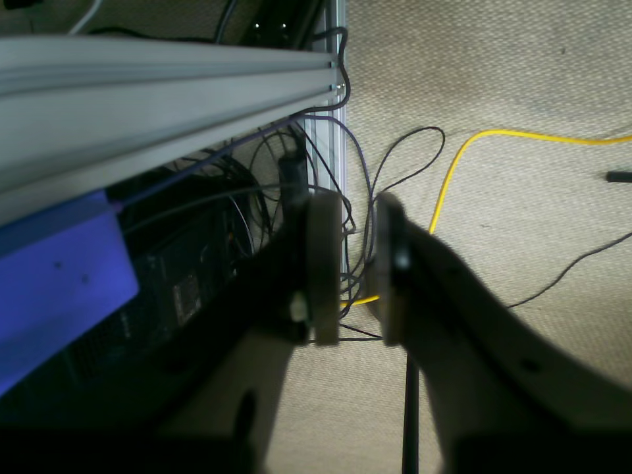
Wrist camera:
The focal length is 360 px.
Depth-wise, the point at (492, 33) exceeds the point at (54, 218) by 36.3 centimeters.
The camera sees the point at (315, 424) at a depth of 100.7 centimeters.
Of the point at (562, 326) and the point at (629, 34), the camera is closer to the point at (629, 34).
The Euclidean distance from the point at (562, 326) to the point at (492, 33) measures 55.8 centimeters.
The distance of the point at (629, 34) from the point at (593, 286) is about 41.9 centimeters.
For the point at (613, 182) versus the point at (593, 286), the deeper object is the point at (593, 286).
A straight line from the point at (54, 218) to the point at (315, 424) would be 102.2 centimeters long.
